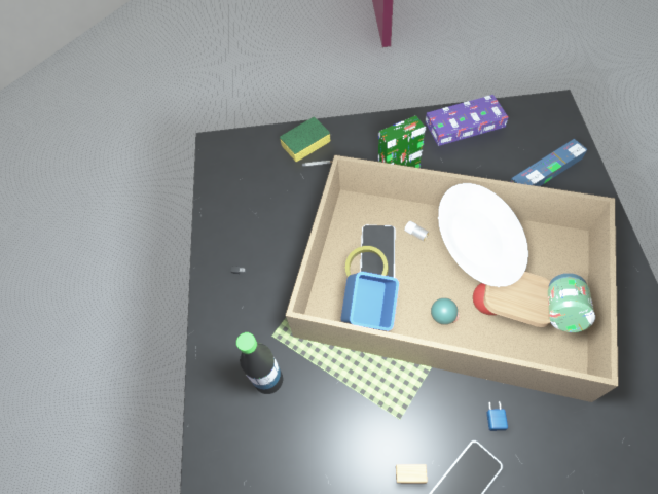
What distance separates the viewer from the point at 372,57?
2555mm

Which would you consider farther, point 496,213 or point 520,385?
point 496,213

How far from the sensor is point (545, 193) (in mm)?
1114

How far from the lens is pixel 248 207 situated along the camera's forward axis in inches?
50.49

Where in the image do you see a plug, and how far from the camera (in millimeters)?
[497,419], 978 millimeters

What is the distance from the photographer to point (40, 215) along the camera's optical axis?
220.8 centimetres

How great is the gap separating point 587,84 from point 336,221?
1756mm

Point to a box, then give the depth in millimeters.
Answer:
(551, 165), 1242 millimeters

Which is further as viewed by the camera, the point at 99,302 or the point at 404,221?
the point at 99,302

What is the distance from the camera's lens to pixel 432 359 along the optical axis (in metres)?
1.02

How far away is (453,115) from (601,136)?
1232 mm

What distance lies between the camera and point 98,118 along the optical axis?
8.091 ft

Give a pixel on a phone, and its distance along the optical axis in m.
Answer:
(380,242), 1.197 m

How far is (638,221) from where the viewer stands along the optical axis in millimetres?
2012

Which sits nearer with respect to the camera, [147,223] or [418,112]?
[418,112]

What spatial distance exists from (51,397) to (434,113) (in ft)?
5.18

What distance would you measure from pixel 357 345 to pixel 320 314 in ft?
0.39

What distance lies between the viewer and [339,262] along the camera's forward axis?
118.6 centimetres

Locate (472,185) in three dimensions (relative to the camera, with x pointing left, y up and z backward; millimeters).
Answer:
(-304, 130, -1107)

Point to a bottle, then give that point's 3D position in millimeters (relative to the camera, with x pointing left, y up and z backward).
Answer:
(259, 364), at (122, -207, -919)

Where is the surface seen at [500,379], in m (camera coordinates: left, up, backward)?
(-0.334, -0.258, -1.019)
